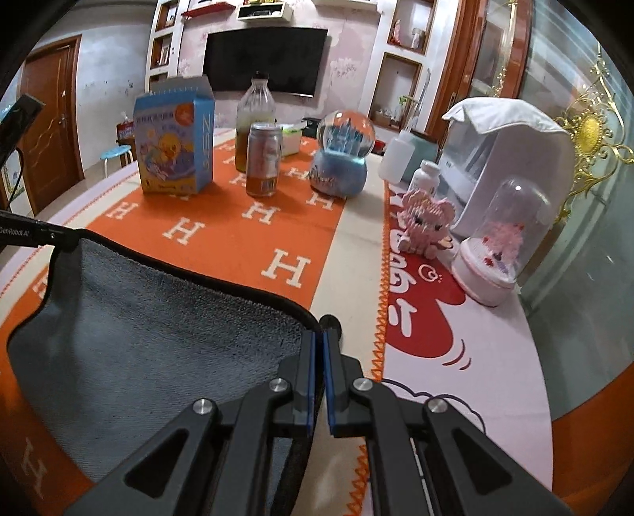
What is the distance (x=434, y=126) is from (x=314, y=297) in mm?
1387

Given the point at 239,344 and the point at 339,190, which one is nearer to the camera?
the point at 239,344

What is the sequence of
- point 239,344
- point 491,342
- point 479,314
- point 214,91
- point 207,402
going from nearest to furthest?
point 207,402 < point 239,344 < point 491,342 < point 479,314 < point 214,91

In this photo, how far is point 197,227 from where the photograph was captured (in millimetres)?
288

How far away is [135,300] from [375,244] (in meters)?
0.289

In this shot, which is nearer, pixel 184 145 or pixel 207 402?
pixel 207 402

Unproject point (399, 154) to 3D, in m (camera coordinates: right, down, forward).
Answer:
(0.191, -0.276, 0.497)

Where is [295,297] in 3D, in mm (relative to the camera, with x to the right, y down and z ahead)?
(-22, 24, 235)

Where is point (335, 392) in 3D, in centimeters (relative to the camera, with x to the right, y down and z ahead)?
(0.6, 4.0, 7.4)

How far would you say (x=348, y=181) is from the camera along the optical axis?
0.383m

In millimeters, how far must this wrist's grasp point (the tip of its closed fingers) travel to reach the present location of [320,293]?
118

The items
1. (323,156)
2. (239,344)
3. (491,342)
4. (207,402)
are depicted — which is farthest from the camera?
(323,156)

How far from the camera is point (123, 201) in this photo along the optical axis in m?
0.309

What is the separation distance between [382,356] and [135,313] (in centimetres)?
20.6

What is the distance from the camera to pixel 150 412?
0.097m

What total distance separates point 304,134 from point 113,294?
1.827 metres

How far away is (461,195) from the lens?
0.361 m

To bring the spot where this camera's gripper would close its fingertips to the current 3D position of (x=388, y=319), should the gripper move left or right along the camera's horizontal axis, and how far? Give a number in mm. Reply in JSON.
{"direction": "right", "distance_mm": 70}

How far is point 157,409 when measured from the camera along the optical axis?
0.100 meters

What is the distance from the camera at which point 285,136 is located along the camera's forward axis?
1.600ft

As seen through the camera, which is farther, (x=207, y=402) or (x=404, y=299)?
(x=404, y=299)

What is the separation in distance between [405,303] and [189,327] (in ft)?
0.711

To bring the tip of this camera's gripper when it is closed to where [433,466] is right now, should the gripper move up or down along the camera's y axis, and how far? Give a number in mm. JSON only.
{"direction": "down", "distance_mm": 16}

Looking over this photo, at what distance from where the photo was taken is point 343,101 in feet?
5.211

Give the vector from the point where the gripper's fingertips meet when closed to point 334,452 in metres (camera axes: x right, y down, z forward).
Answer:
(0.011, 0.090, 0.007)

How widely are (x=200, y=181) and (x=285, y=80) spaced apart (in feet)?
6.020

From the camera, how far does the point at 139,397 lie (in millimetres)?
100
